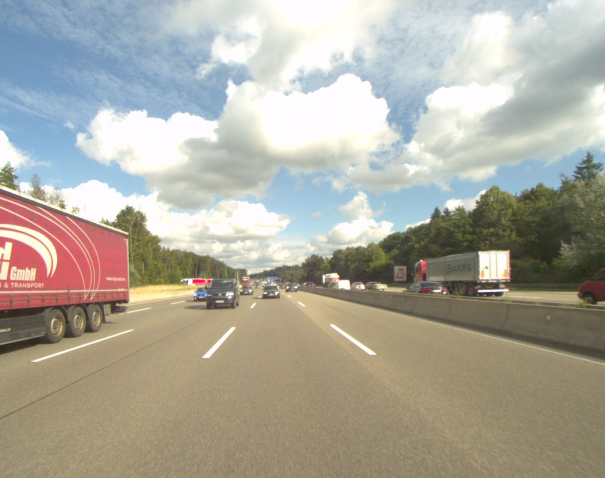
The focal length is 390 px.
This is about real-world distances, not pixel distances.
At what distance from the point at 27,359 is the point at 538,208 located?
7359 centimetres

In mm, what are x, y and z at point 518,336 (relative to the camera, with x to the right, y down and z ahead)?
(5525, 2583, 10376)

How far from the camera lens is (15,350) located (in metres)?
10.2

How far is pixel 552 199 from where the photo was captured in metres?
83.4

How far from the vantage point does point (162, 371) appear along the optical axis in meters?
7.20

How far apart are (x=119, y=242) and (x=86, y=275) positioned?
3.19 meters

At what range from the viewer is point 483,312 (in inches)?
493

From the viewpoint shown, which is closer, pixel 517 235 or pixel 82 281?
pixel 82 281

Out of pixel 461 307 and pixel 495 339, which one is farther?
pixel 461 307

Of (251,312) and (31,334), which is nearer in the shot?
(31,334)

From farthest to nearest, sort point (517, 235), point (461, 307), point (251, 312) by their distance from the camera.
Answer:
point (517, 235) → point (251, 312) → point (461, 307)

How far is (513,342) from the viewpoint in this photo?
9.99 metres

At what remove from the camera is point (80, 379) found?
6.67 m

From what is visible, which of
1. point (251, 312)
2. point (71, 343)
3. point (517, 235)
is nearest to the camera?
point (71, 343)

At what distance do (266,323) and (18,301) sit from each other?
8.87 m

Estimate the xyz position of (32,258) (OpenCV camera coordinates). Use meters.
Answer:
(-7.08, 0.54, 9.71)

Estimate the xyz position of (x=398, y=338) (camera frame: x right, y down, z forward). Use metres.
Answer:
(2.65, 2.86, 11.04)

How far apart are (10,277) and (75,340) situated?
3890 mm

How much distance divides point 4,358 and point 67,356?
5.23ft

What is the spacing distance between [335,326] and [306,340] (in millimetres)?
3458

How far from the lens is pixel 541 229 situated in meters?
70.3

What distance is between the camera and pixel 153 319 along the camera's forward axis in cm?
1877

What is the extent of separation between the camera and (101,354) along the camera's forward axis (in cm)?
928
